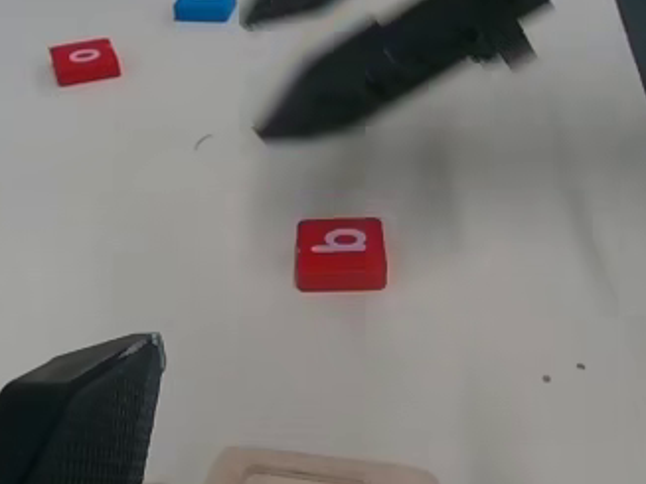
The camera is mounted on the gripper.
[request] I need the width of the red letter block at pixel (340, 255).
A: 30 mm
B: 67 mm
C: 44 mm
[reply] A
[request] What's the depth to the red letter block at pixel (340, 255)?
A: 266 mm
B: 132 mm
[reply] A
